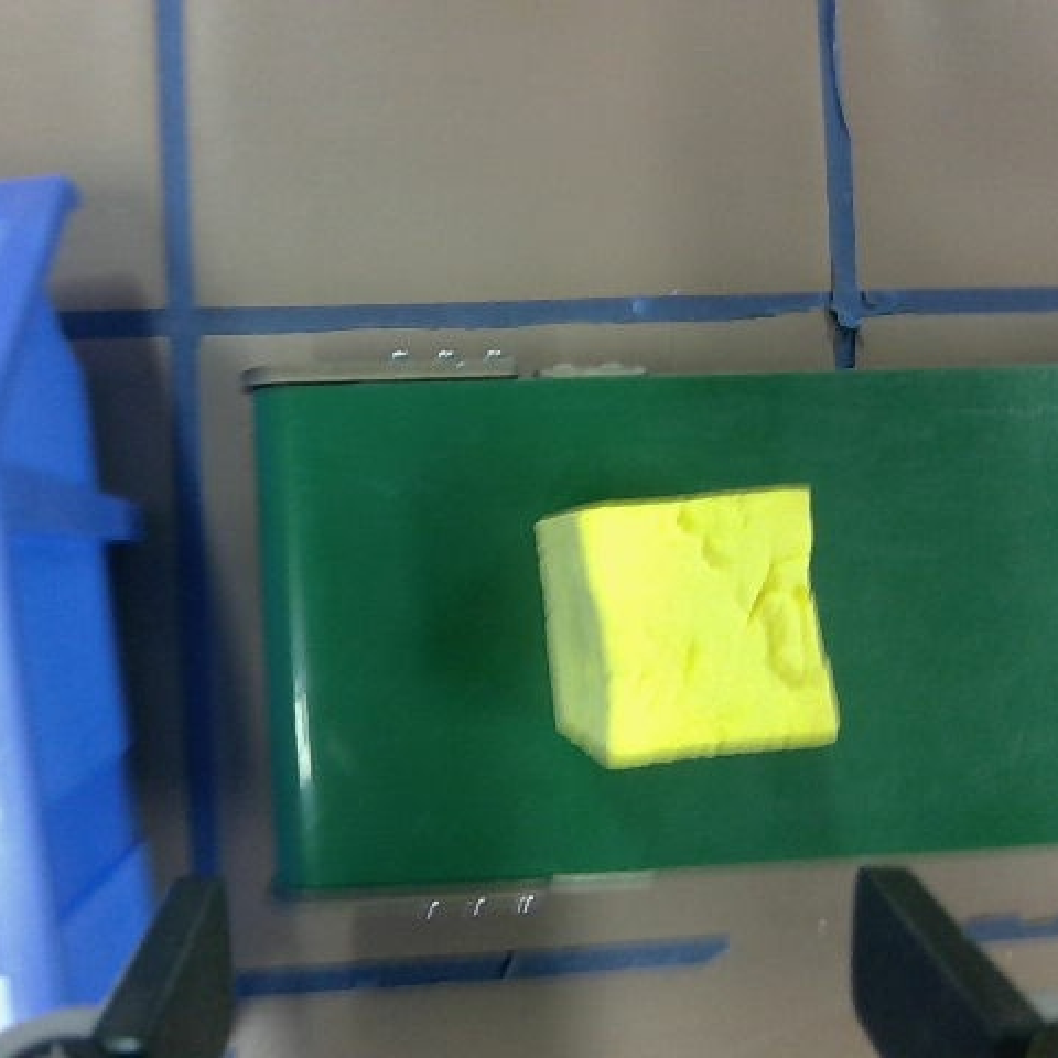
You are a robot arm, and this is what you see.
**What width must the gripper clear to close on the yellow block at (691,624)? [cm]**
7.3 centimetres.

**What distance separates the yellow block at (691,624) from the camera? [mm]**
255 millimetres.

